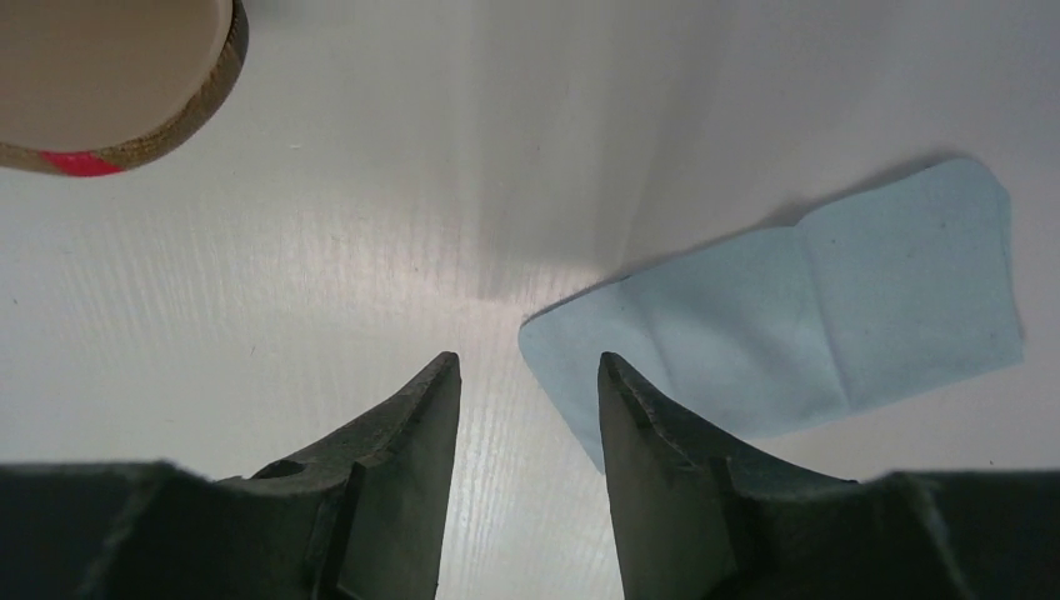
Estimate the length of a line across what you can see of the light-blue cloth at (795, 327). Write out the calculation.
Actual span ≈ 13.5 cm
Edges: (560, 411), (1009, 252)
Span in pixels = √((1009 - 560)² + (411 - 252)²) = 476 px
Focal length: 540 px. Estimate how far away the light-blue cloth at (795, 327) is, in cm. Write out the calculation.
Depth = focal length · actual span / span in pixels = 540 · 13.5 / 476 = 15.3 cm
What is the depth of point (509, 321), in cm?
16.8
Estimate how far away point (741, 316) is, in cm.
16.0
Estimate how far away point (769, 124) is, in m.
0.133
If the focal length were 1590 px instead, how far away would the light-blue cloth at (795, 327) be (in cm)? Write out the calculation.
Depth = focal length · actual span / span in pixels = 1590 · 13.5 / 476 = 45.1 cm
